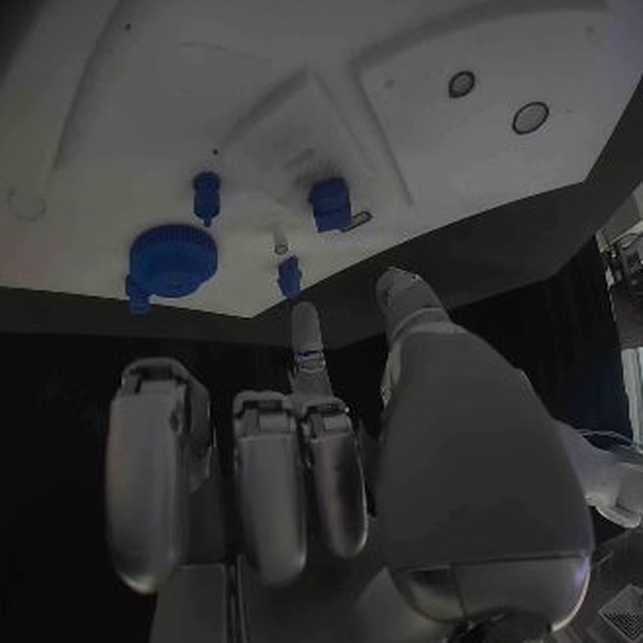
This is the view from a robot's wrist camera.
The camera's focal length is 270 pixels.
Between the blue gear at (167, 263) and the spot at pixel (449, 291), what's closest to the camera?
The blue gear at (167, 263)
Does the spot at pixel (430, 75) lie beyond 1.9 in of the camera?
Yep
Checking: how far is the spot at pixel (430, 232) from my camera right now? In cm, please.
23.0 cm
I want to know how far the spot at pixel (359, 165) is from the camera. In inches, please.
5.4 in
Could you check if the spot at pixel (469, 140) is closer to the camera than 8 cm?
Nope
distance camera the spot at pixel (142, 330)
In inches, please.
10.9 in
